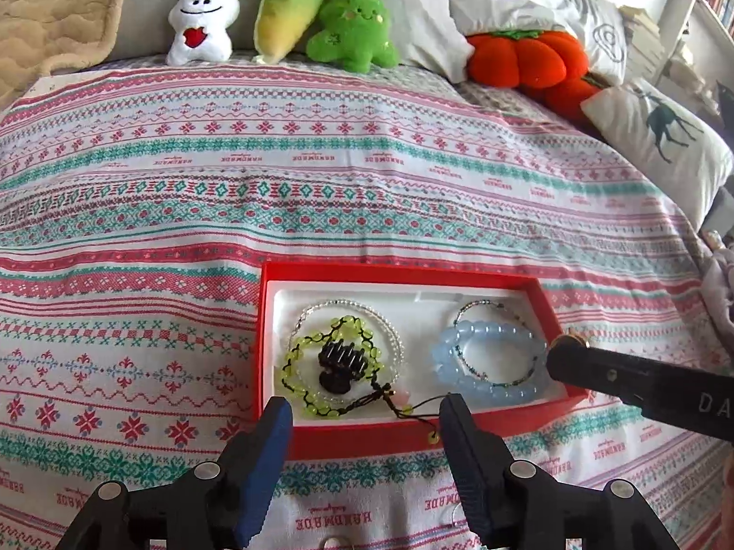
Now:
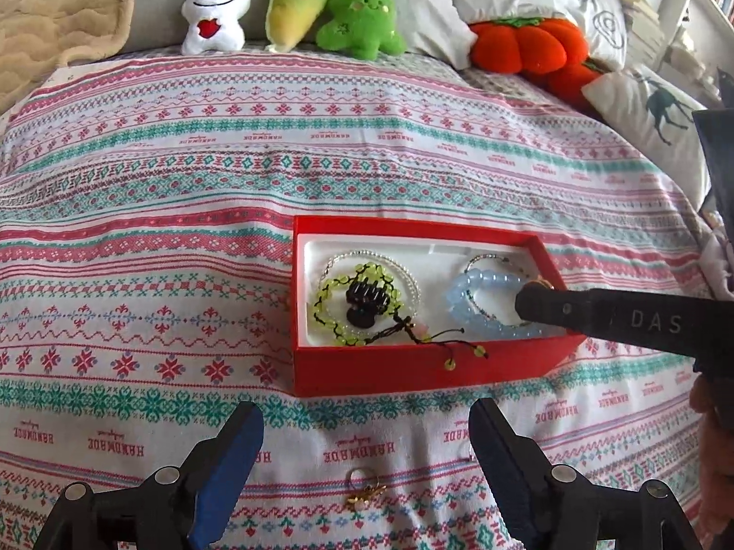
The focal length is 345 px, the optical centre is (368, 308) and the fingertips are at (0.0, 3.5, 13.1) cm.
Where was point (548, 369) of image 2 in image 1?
[542, 424]
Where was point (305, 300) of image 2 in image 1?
[272, 362]
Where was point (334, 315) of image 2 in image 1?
[305, 377]
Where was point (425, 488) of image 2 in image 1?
out of view
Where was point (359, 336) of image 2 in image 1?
[332, 404]
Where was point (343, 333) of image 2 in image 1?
[314, 401]
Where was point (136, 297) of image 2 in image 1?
[98, 345]
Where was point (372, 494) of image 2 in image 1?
out of view
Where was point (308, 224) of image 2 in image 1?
[280, 269]
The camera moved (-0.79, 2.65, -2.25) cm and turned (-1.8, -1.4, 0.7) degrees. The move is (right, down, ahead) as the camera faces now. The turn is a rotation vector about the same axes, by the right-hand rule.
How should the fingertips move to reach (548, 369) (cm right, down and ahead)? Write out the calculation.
Same point in image 1: (542, 424)
Lens distortion: too large to triangulate
Depth by eye ~ 22.4 cm
Right of the camera ~ 13.1 cm
Down from the camera ~ 4.5 cm
From the fingertips = (right, down, depth) - fingertips = (13.1, 4.5, 22.4) - (0.0, 3.5, 13.1) = (13.1, 1.0, 9.3) cm
Would the fingertips close on that exact spot? no
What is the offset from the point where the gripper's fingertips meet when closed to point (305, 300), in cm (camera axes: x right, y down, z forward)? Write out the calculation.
Same point in image 1: (272, 362)
Lens distortion: small
Without the rotation = (272, 362) rotated by (1.8, 1.4, -0.7) degrees = (282, 352)
Shift in y = 352 - 300 = 52 px
Pixels from centre = 352 - 308 = 44 px
Depth = (focal length * move down - pixels from centre * move ahead) / shift = (345 * 2.65 - 44 * (-2.25)) / 52 = (914.25 - (-99)) / 52 = 1013.25 / 52 = 19.5 cm
Right of the camera = (x - centre x) * depth / focal length = (305 - 368) * 19.5 / 345 = -3.6 cm
Down from the camera = (y - centre y) * depth / focal length = (300 - 308) * 19.5 / 345 = -0.5 cm
From the fingertips = (right, down, depth) - fingertips = (-3.6, -0.5, 19.5) - (0.0, 3.5, 13.1) = (-3.6, -4.0, 6.4) cm
Would the fingertips close on that exact spot? no
